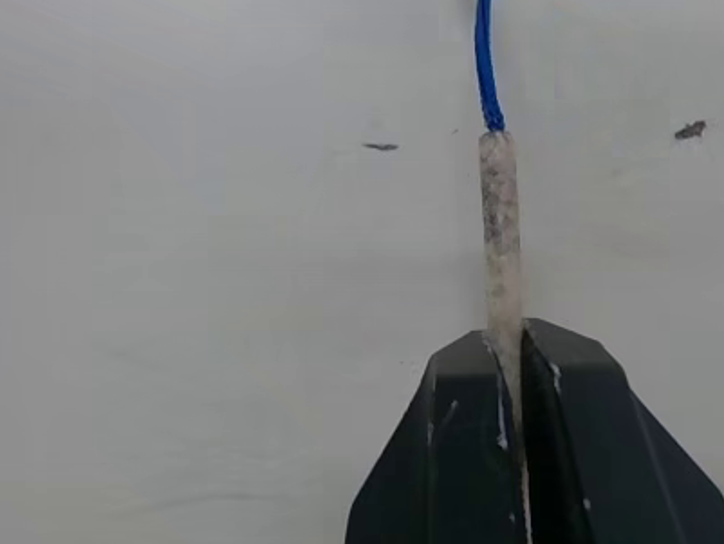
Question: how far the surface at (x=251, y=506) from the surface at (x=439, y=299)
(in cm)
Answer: 4.5

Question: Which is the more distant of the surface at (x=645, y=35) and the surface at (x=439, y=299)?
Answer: surface at (x=645, y=35)

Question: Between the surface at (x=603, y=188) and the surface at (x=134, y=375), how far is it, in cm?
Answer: 9.0

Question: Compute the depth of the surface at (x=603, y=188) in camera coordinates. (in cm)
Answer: 13.1

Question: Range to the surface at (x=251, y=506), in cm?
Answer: 11.1

